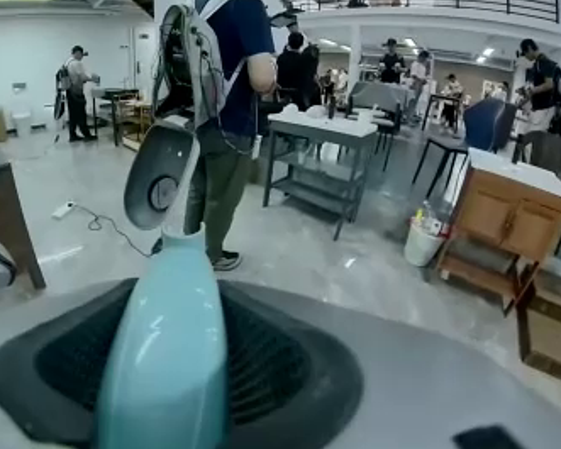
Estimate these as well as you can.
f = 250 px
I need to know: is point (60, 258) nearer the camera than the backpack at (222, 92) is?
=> No.
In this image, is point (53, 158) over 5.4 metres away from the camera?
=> No.
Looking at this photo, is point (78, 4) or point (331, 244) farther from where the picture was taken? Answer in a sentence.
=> Between point (78, 4) and point (331, 244), the more distant from the lens is point (78, 4).
